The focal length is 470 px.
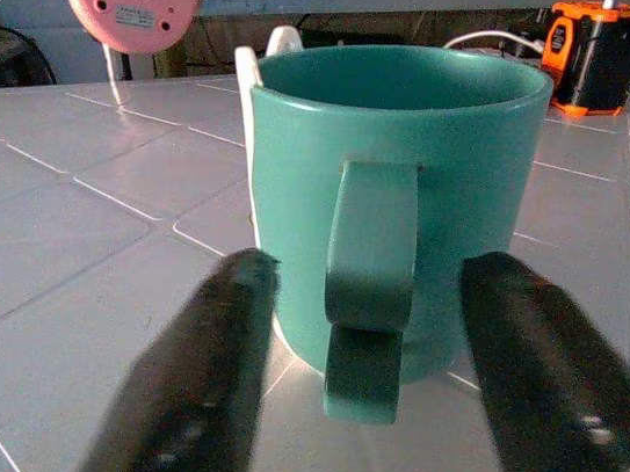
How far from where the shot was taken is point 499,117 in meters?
0.099

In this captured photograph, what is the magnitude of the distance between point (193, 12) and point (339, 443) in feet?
1.612

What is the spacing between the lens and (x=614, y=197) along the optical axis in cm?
27.7

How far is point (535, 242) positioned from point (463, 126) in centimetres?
16.0

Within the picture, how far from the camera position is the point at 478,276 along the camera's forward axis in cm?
9.4

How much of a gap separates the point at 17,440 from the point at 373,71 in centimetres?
17.0

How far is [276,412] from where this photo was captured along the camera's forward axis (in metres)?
0.145

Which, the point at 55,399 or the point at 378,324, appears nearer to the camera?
the point at 378,324

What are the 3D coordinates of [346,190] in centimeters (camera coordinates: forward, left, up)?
(10.1, -0.7, 1.0)

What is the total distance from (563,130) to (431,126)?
348 millimetres

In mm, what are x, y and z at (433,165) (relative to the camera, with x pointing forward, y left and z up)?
(99, -25, 15)

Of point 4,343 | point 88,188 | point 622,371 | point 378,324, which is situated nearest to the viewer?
point 622,371

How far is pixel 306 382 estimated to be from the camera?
0.155 metres

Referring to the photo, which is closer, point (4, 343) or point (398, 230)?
point (398, 230)

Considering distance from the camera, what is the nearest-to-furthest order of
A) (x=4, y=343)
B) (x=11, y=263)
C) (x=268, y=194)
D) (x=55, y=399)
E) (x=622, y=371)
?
1. (x=622, y=371)
2. (x=268, y=194)
3. (x=55, y=399)
4. (x=4, y=343)
5. (x=11, y=263)

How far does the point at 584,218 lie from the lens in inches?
10.00

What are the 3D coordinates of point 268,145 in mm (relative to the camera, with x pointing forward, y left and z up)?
(113, 11, 22)

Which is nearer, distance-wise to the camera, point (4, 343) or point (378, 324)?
point (378, 324)

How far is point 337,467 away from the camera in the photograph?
12.9cm

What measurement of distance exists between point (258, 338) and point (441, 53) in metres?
0.136

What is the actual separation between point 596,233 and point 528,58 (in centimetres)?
34.7

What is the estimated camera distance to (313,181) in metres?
0.107

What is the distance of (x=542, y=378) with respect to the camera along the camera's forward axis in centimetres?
6.4
